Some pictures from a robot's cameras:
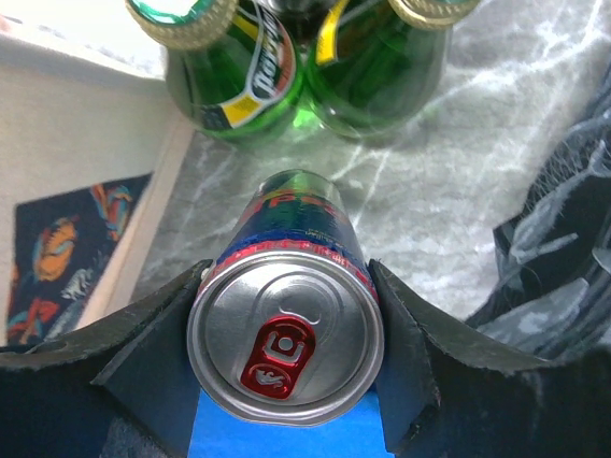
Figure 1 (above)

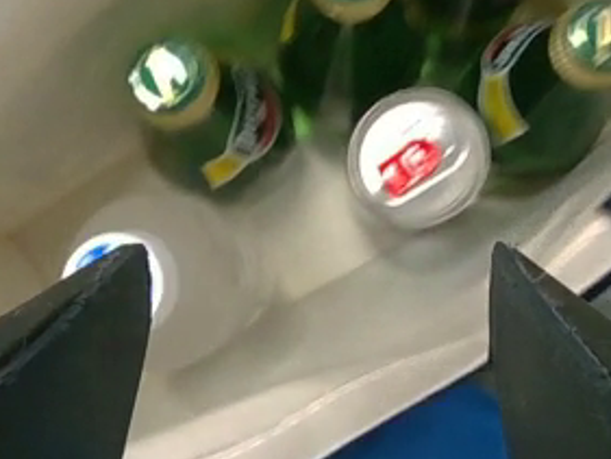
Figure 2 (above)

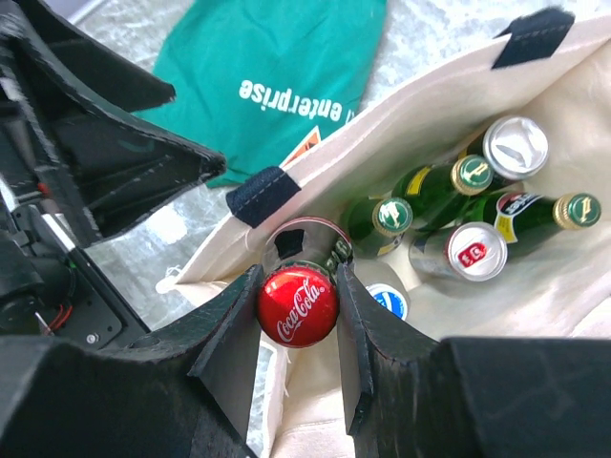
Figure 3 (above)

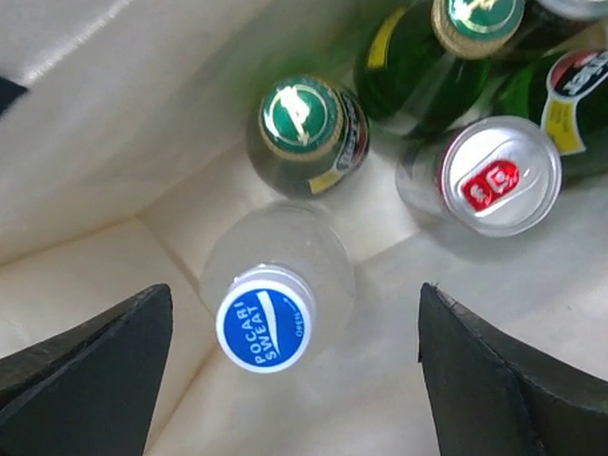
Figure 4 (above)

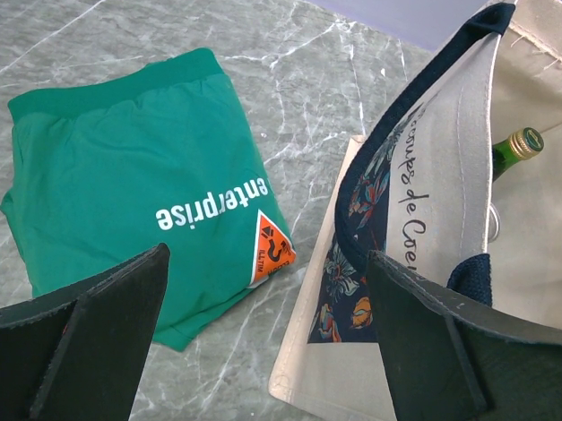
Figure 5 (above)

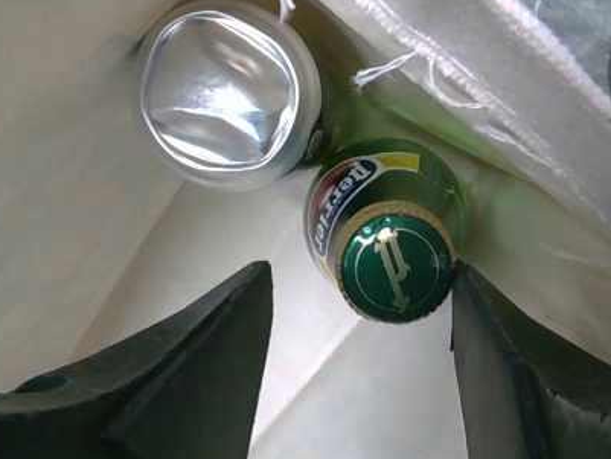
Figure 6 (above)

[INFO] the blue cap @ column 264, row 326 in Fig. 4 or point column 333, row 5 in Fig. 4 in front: The blue cap @ column 264, row 326 in Fig. 4
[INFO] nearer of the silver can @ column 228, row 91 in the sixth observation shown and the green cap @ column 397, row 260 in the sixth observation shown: The green cap
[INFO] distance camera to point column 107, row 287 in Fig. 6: 32.2 cm
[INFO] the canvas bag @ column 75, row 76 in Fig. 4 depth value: 13.9 cm
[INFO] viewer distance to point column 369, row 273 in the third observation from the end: 33.9 cm
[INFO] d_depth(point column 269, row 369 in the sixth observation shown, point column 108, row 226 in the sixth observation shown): 5.3 cm
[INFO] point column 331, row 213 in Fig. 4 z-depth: 36.1 cm
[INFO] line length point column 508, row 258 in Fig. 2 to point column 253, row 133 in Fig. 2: 21.3 cm
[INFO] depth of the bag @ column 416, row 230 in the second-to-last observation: 22.9 cm
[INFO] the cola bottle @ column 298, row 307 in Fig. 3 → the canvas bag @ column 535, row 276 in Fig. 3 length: 29.7 cm
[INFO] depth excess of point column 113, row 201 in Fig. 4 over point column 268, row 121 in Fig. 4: 11.4 cm
